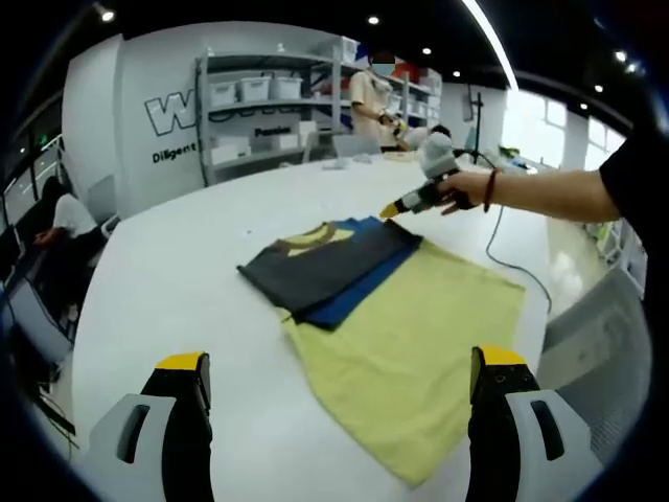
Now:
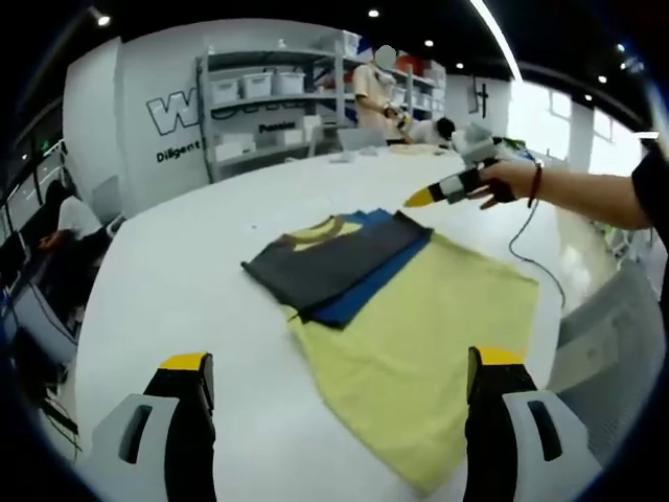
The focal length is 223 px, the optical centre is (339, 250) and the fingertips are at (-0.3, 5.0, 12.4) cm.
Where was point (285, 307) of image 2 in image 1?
[279, 309]
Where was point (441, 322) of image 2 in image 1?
[429, 325]
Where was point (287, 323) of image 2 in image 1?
[281, 324]
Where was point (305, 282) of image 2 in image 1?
[298, 287]
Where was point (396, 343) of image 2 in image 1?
[385, 345]
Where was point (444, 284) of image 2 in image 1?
[433, 290]
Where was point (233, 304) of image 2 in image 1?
[229, 307]
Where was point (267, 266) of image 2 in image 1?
[261, 270]
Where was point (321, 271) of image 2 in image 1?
[313, 276]
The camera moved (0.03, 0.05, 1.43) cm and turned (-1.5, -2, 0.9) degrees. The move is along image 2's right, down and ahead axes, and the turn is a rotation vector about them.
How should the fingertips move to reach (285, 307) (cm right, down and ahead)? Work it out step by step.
Match in image 1: (279, 309)
Lens distortion: small
Corrected for the turn = (279, 309) rotated by (1.5, 2, -0.9) degrees = (289, 303)
Disparity in x = 289 - 285 = 4 px, too small to triangulate
Depth: about 26.6 cm
Right of the camera: about -6.7 cm
Down from the camera: about 7.1 cm
From the fingertips = (right, down, depth) - fingertips = (-6.7, 7.1, 26.6) - (-0.3, 5.0, 12.4) = (-6.4, 2.1, 14.2) cm
If I closed now, would that point be between the fingertips? no
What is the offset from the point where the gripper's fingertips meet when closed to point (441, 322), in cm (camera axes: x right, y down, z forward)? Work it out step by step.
Match in image 1: (429, 325)
Lens distortion: too large to triangulate
Depth: about 24.6 cm
Right of the camera: about 12.8 cm
Down from the camera: about 9.0 cm
From the fingertips = (right, down, depth) - fingertips = (12.8, 9.0, 24.6) - (-0.3, 5.0, 12.4) = (13.1, 4.0, 12.2) cm
If I closed now, would that point be between the fingertips? no
